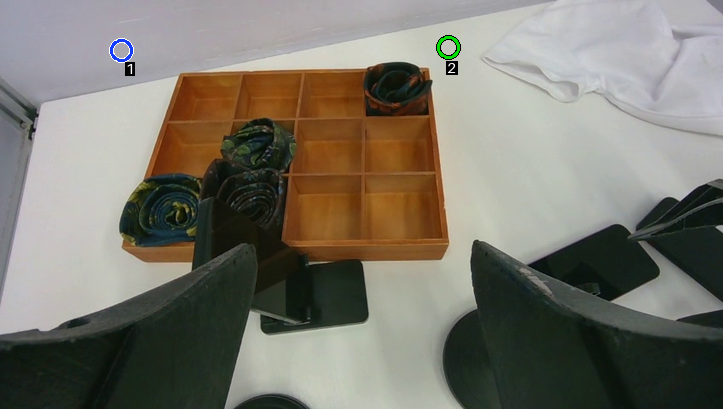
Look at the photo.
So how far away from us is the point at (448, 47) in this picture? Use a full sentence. The point at (448, 47) is at a depth of 23.2 inches.
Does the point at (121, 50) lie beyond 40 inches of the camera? no
